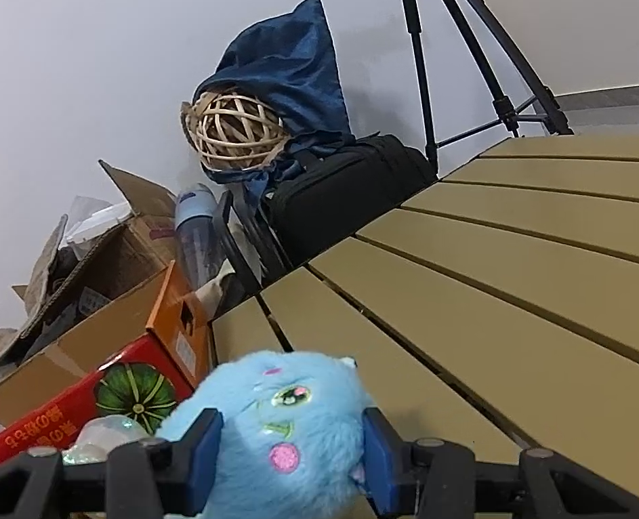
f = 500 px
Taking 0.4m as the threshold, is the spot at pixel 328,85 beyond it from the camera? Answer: Yes.
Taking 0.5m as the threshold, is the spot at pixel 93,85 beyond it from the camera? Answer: Yes.
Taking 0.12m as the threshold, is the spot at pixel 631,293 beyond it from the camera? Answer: Yes.
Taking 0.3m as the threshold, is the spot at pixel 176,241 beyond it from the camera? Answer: Yes.
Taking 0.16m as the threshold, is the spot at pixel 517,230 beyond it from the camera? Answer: Yes.
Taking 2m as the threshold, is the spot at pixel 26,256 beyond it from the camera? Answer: No.
